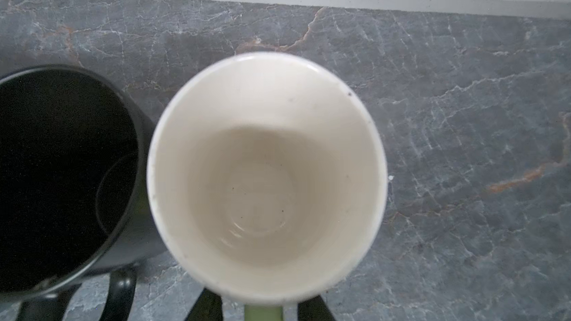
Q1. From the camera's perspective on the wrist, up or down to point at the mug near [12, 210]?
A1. up

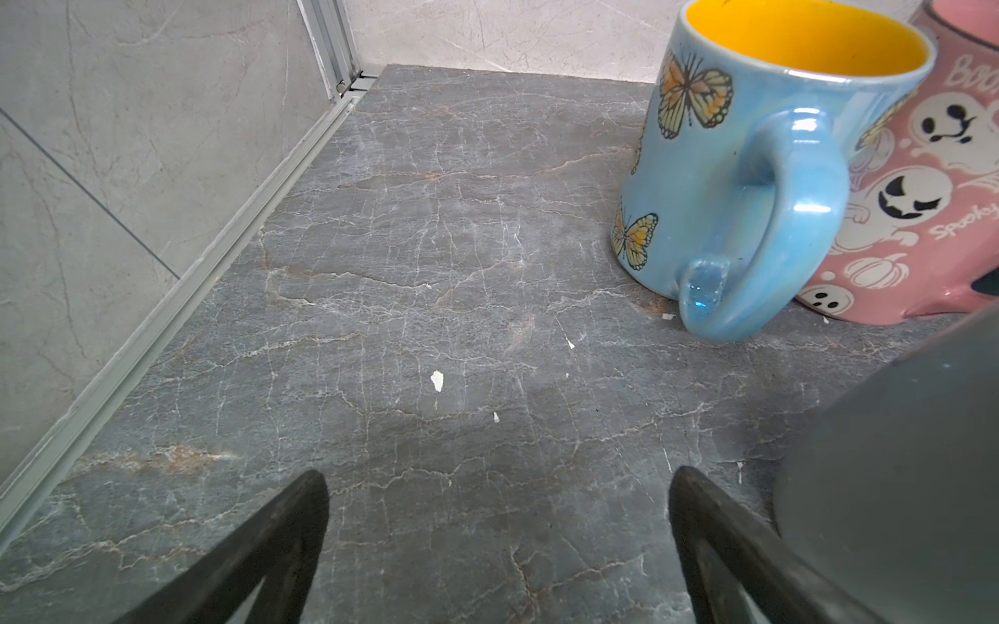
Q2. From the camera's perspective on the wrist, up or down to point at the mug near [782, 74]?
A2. up

